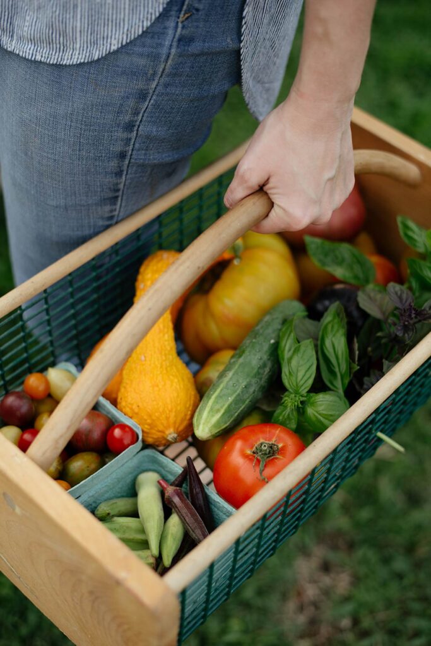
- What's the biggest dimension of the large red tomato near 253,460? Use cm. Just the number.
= 8.2
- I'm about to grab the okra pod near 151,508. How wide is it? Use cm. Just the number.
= 2.1
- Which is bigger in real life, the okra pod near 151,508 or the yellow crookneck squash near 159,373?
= yellow crookneck squash
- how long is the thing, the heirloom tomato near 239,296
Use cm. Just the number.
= 14.9
